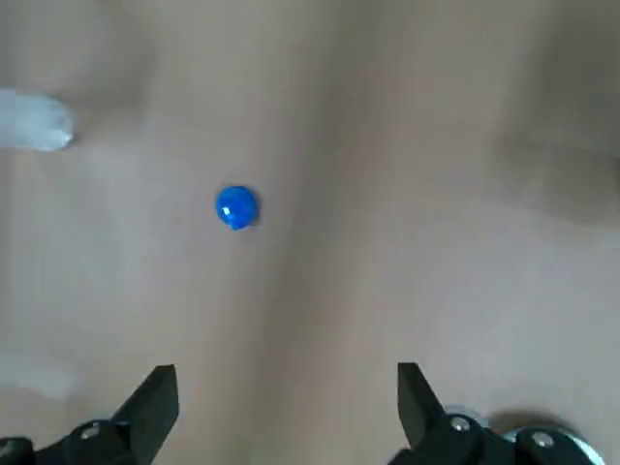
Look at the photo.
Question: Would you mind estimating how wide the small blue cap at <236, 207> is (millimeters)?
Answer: About 69 mm.

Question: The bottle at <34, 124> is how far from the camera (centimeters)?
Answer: That's 54.2 cm.

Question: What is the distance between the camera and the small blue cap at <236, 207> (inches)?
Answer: Roughly 22.3 in from the viewpoint.

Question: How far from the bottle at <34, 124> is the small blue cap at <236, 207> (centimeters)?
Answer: 31.6 cm or so.

